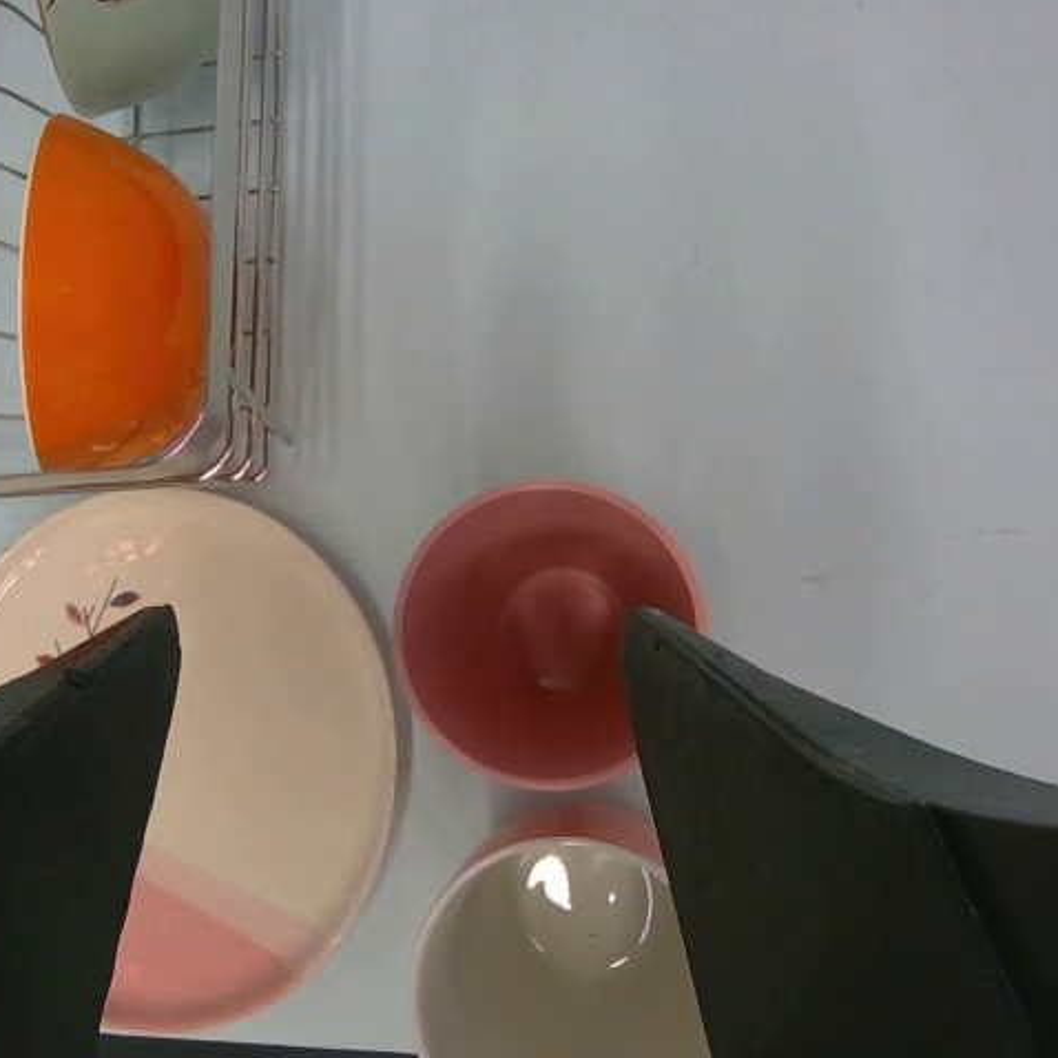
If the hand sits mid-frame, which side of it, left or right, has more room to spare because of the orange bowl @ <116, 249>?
Right
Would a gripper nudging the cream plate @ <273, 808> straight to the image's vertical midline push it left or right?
Right
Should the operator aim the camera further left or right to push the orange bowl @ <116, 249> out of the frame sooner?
Right
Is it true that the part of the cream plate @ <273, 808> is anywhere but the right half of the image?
Yes
